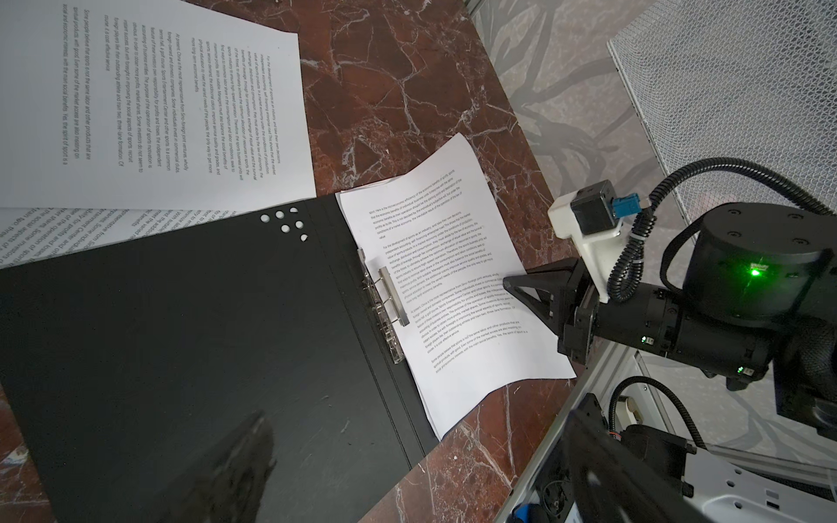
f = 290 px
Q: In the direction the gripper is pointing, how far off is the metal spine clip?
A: 22.7 cm forward.
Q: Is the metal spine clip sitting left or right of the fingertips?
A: Pretty sure it's left.
